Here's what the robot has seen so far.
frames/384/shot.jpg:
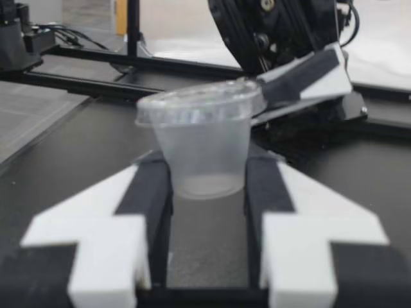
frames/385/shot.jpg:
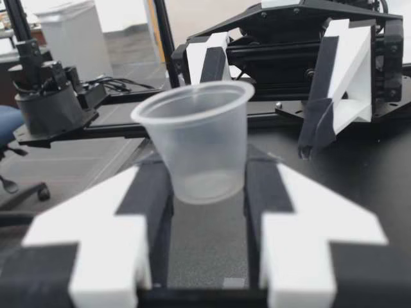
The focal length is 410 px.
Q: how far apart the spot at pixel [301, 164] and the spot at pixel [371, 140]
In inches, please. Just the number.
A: 4.0
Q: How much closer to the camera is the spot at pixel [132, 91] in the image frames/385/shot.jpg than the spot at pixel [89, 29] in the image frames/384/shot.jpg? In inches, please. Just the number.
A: 135.0
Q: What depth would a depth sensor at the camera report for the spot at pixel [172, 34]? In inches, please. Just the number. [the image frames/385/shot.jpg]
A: 32.0
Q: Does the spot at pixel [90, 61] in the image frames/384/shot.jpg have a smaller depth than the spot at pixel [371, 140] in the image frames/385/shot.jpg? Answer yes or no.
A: no
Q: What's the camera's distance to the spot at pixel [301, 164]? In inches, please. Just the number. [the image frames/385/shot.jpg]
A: 20.1
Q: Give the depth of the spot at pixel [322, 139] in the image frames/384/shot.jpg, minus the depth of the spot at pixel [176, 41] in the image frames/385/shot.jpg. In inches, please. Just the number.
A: -10.5
